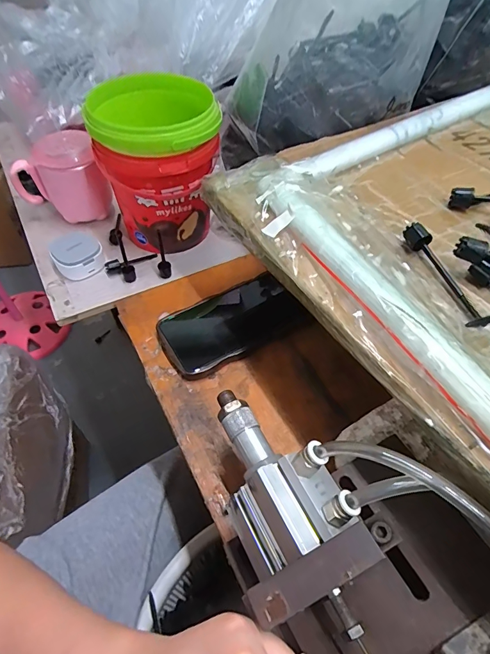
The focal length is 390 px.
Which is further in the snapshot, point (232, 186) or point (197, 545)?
point (197, 545)

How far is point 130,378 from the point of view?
3.786ft

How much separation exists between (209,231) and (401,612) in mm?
433

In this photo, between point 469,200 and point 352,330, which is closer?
point 352,330

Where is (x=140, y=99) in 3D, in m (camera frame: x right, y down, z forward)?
(-0.121, -0.261, 0.456)

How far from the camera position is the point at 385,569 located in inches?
9.57

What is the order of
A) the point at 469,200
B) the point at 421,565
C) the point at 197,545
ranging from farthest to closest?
the point at 197,545 > the point at 469,200 > the point at 421,565

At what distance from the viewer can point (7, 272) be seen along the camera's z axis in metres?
1.50

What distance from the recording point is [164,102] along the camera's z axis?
47.3 cm

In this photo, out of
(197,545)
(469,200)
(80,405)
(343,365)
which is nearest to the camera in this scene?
(469,200)

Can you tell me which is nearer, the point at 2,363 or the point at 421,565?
the point at 421,565

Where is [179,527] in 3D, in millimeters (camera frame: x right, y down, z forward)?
(-79, 240, 453)

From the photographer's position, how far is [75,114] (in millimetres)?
493

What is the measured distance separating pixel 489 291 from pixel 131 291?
348 mm

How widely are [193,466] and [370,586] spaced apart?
156 mm

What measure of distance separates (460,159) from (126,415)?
109.7 centimetres

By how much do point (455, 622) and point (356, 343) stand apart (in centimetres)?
17.2

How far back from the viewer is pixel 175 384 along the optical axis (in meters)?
0.37

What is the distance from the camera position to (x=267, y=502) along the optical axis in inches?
8.70

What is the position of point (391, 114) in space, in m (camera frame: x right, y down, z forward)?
(0.151, -0.219, 0.416)

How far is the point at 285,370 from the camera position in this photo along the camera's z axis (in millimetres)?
385

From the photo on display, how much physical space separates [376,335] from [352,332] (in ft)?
0.05

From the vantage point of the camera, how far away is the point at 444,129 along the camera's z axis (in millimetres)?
395
